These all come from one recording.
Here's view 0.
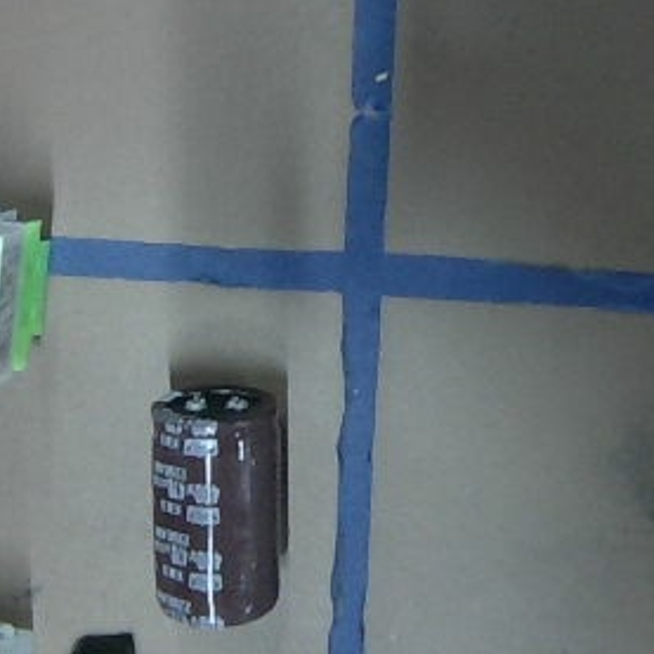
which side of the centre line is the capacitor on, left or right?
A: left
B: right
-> A: left
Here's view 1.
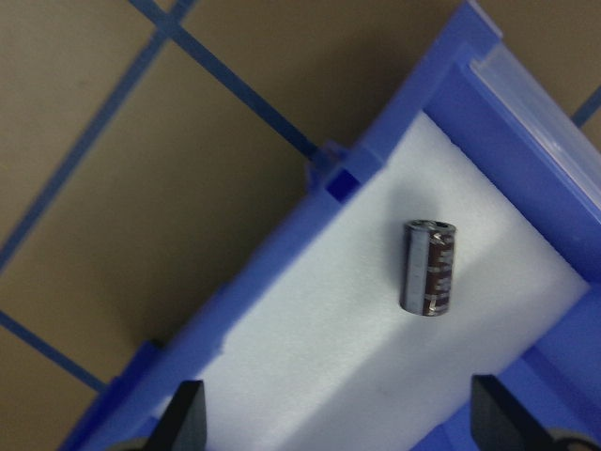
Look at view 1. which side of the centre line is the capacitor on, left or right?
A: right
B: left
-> A: right
